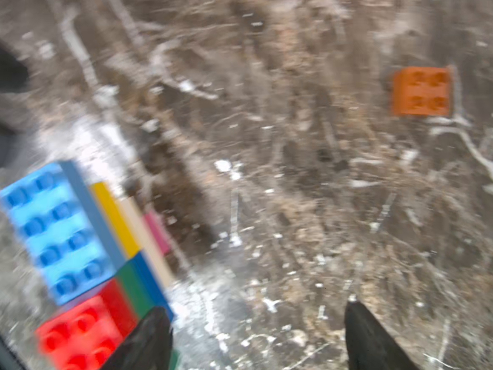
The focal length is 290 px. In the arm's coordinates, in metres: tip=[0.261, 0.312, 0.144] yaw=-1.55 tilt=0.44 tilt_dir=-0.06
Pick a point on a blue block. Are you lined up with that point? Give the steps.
Blue block: pixel (88, 249)
Going straight down, the gripper lands at: (252, 222)
Offset right in the picture ~ -0.086 m
Offset up in the picture ~ 0.005 m (as if seen from straight overhead; perspective puts the point's pixel below the landing spot)
Picture right, in the arm's axes = (cos(yaw), sin(yaw)) = (cos(-1.55), sin(-1.55)) = (0.021, -1.000)
Picture up, in the arm's axes = (-sin(yaw), cos(yaw)) = (1.000, 0.021)
Move = offset right * picture right + offset up * picture up = -0.086 * (0.021, -1.000) + 0.005 * (1.000, 0.021) = (0.003, 0.086) m
Goal = tip + move = (0.261, 0.312) + (0.003, 0.086) = (0.264, 0.398) m
Distance to move = sqrt(0.003**2 + 0.086**2) = 0.086 m
Lined up (within 0.02 m)? 0.086 >= 0.02, so no
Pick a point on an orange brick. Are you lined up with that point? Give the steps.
Orange brick: pixel (422, 92)
Going straight down, the gripper lands at: (252, 222)
Offset right in the picture ~ 0.123 m
Offset up in the picture ~ 0.093 m
Picture right, in the arm's axes = (cos(yaw), sin(yaw)) = (cos(-1.55), sin(-1.55)) = (0.021, -1.000)
Picture up, in the arm's axes = (-sin(yaw), cos(yaw)) = (1.000, 0.021)
Move = offset right * picture right + offset up * picture up = 0.123 * (0.021, -1.000) + 0.093 * (1.000, 0.021) = (0.096, -0.121) m
Goal = tip + move = (0.261, 0.312) + (0.096, -0.121) = (0.357, 0.191) m
Distance to move = sqrt(0.096**2 + (-0.121)**2) = 0.154 m
Lined up (within 0.02 m)? 0.154 >= 0.02, so no
